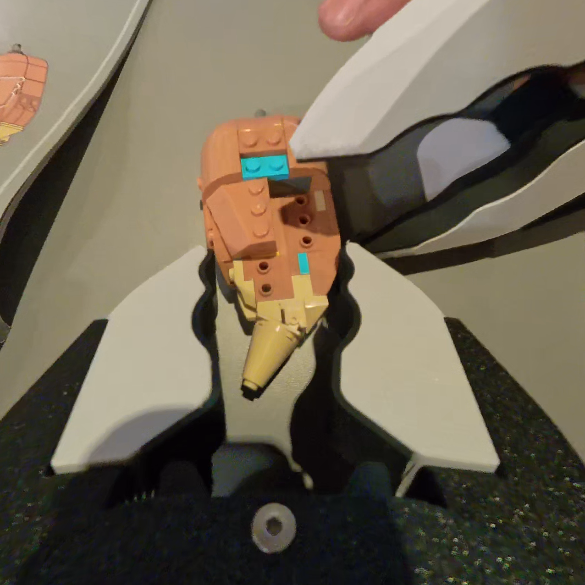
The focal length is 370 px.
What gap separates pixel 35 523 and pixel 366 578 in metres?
0.047

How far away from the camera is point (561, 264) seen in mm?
160

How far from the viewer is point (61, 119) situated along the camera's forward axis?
14.0 cm

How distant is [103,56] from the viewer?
15.8 centimetres

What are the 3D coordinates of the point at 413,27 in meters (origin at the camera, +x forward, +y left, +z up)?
(0.079, -0.026, 0.058)

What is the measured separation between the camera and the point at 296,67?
0.171m

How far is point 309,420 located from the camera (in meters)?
0.140

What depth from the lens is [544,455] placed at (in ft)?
0.215

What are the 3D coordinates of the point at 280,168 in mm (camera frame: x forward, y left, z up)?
(121, 4, 42)

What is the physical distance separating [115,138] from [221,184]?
0.236 ft

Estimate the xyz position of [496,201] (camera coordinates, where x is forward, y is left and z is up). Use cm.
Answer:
(12.3, -6.7, 3.0)

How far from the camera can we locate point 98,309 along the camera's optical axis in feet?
0.464

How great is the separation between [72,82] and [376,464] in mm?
183

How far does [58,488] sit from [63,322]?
3.86 inches

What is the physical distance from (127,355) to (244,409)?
67 millimetres

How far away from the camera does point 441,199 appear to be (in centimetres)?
13.4

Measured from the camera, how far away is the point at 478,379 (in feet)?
0.258
